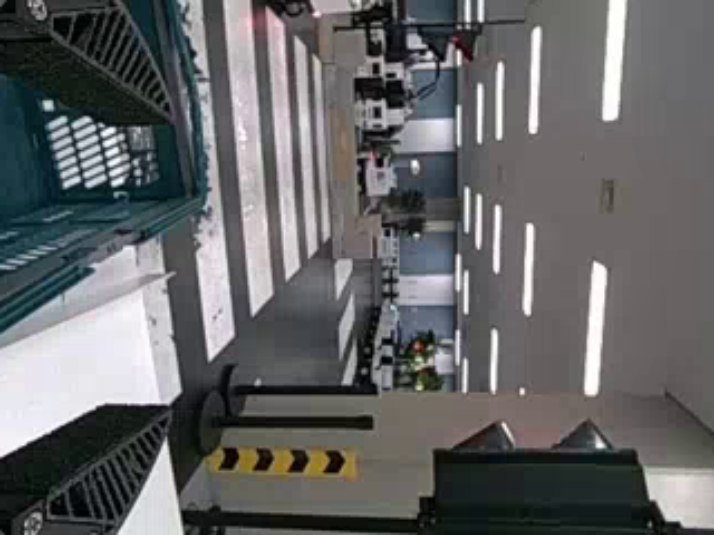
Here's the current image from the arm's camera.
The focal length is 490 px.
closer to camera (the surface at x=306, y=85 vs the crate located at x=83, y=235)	the crate located at x=83, y=235
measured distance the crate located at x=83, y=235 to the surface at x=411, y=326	35.9 feet
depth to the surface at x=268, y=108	12.4 feet
